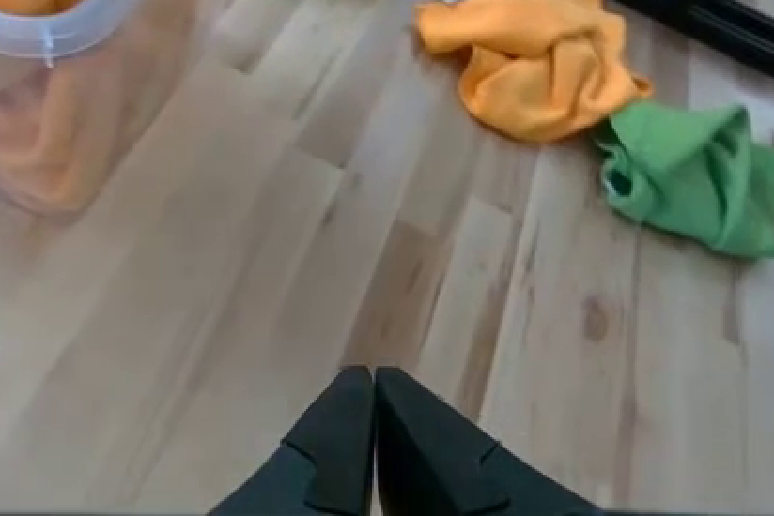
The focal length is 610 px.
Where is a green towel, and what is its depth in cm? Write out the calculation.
Location: (699, 182)
Endpoints: (684, 235), (701, 111)
Size in pixels = sqrt((701 - 684)**2 + (235 - 111)**2) = 125 px
Actual size ~ 9.8 cm
Distance from the camera = focal length * actual size / size in pixels = 610 * 9.8 / 125 = 47.8 cm
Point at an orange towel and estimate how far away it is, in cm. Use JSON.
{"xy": [549, 79], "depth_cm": 48.2}
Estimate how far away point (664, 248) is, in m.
0.46
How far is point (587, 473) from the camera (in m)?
0.35
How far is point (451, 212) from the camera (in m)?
0.42
